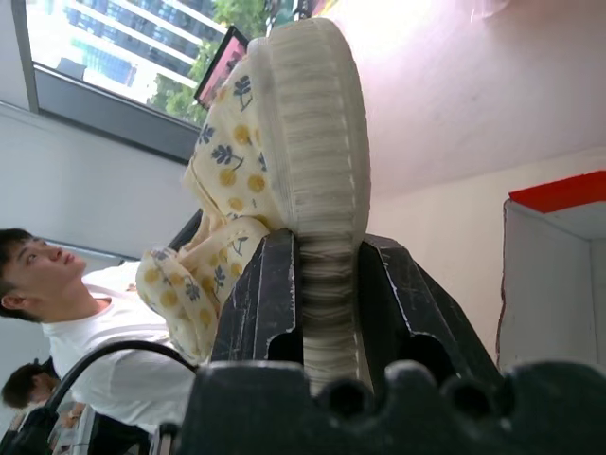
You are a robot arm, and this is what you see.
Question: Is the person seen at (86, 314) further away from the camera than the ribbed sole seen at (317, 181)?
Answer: Yes

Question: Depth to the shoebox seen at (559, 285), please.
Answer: Approximately 19.2 centimetres

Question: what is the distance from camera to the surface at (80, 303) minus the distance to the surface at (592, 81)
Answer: Approximately 68.2 centimetres

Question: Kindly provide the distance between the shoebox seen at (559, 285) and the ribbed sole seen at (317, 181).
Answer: Approximately 17.5 centimetres

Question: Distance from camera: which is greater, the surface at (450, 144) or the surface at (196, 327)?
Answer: The surface at (450, 144)

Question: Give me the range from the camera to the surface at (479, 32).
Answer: Approximately 32.9 centimetres

